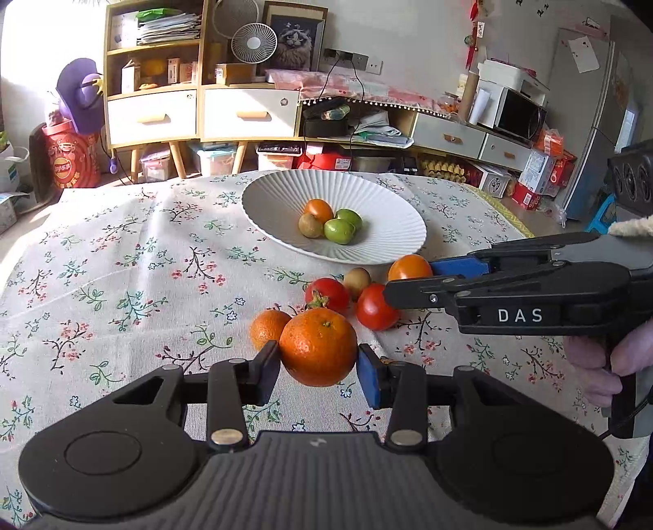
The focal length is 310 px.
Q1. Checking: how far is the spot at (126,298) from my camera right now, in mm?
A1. Roughly 236 millimeters.

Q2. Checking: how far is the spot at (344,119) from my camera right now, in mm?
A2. Roughly 1102 millimeters.

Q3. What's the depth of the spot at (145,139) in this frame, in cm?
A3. Roughly 93.2 centimeters.

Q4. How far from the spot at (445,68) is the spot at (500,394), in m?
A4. Roughly 1.773 meters.

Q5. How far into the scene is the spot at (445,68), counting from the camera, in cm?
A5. Roughly 124.0 centimeters.

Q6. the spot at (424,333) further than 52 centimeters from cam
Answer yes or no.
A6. No.

